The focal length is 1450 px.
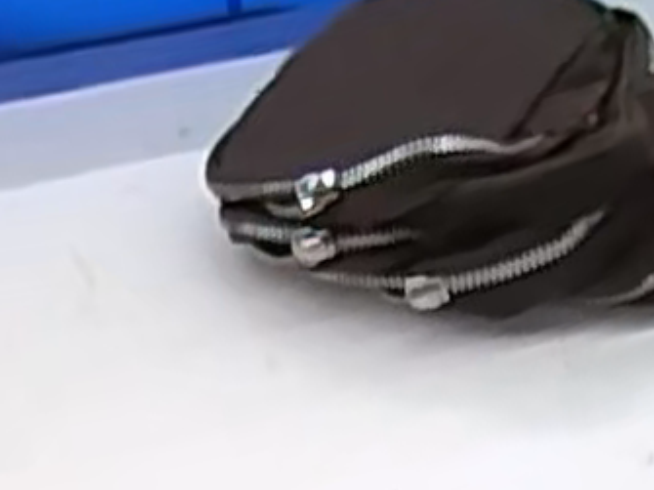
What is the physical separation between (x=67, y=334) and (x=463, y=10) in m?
0.181

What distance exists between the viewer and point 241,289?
461 millimetres

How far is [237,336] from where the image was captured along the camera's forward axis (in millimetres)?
443

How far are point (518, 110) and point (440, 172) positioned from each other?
0.054 m

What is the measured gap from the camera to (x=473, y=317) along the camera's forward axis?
43.3 cm

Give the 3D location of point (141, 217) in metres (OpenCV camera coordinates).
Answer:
(-0.062, -0.009, 0.500)

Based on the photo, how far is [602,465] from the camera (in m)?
0.390

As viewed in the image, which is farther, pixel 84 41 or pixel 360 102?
pixel 84 41

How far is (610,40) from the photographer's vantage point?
19.15 inches

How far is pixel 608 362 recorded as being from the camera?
1.381ft

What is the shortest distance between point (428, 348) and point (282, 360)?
43 mm

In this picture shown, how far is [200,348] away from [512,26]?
0.157 meters

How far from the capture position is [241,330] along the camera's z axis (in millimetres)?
446

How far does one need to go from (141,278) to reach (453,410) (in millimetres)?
119

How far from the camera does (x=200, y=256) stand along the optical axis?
0.476 metres

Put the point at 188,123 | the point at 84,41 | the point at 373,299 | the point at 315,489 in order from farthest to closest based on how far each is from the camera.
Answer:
1. the point at 84,41
2. the point at 188,123
3. the point at 373,299
4. the point at 315,489

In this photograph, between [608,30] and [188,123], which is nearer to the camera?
[608,30]

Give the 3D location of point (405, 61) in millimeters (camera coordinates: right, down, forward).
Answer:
(26, -62, 491)

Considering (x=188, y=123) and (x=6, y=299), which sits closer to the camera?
(x=6, y=299)

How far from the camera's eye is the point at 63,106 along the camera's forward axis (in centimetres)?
57.4

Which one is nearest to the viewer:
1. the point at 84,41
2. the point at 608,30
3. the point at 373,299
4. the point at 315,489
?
the point at 315,489

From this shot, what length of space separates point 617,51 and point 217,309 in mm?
160

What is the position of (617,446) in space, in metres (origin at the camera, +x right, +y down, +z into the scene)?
(0.079, 0.055, 0.395)
